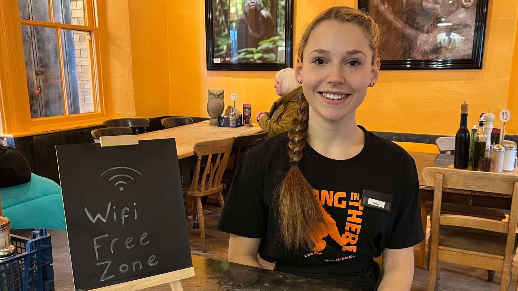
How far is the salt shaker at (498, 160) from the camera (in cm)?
212.1
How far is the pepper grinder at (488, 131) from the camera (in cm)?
223.8
